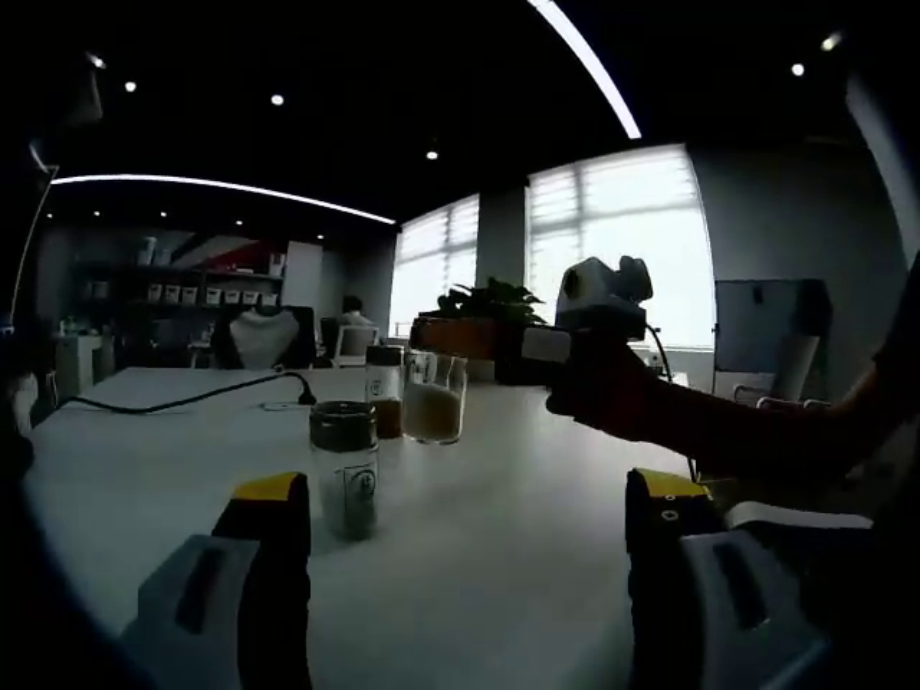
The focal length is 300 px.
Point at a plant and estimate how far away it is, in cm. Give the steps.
Pixel: (509, 302)
Opposite edges: (440, 296), (542, 303)
Span in pixels = sqrt((542 - 440)**2 + (303 - 296)**2) = 102 px
True span ~ 35.9 cm
Depth = focal length * true span / span in pixels = 300 * 35.9 / 102 = 105.6 cm
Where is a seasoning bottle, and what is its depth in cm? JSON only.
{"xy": [384, 358], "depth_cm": 37.7}
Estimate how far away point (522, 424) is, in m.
0.492
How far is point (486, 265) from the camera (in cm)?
312.6
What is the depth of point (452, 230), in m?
3.593
